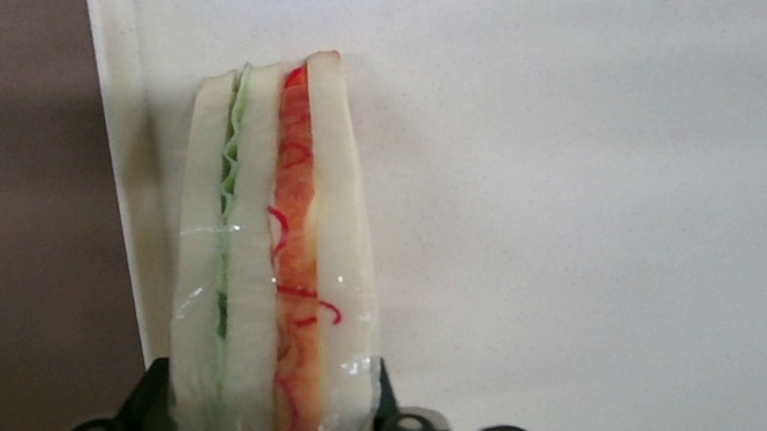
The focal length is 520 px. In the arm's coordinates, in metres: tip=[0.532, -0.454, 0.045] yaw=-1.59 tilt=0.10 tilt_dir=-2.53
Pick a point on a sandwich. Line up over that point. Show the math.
Sandwich: at (272, 292)
Spot straight below the gripper: (301, 313)
Offset right in the image: about -0.005 m
Offset up in the image: about 0.042 m
Image right, in the arm's axes = (cos(yaw), sin(yaw)) = (cos(-1.59), sin(-1.59)) = (-0.019, -1.000)
Image up, in the arm's axes = (-sin(yaw), cos(yaw)) = (1.000, -0.019)
Move = offset right * image right + offset up * image up = -0.005 * (-0.019, -1.000) + 0.042 * (1.000, -0.019) = (0.042, 0.004) m
Target = tip + move = (0.532, -0.454) + (0.042, 0.004) = (0.574, -0.450) m
Length of the move = sqrt(0.042^2 + 0.004^2) = 0.042 m
Lined up before the move (within 0.02 m)? 0.042 >= 0.02, so no
